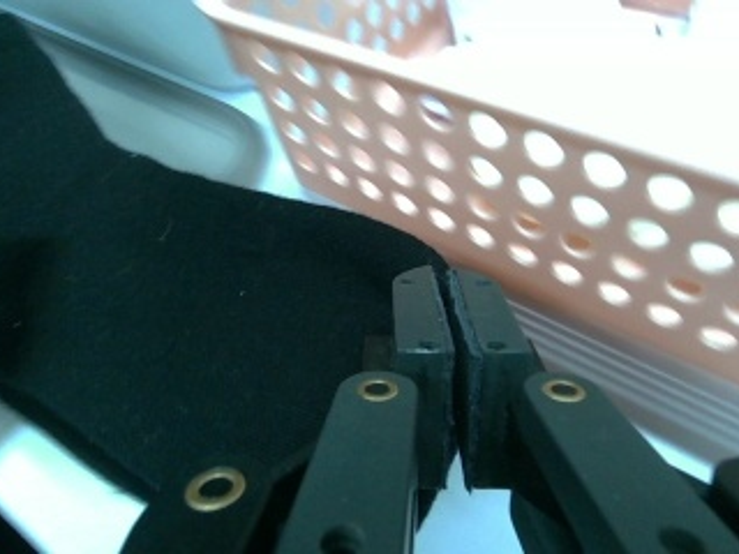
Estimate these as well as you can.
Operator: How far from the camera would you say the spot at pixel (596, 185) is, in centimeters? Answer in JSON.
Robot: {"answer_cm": 11.8}
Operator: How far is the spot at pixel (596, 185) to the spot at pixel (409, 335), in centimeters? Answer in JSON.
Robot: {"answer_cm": 6.8}
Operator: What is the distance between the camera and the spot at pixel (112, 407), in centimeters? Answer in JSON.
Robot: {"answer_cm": 16.9}
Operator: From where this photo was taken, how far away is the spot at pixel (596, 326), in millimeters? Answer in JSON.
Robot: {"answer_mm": 165}
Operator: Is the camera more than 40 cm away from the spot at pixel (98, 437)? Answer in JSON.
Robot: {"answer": false}
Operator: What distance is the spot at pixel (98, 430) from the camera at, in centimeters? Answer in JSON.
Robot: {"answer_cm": 16.3}
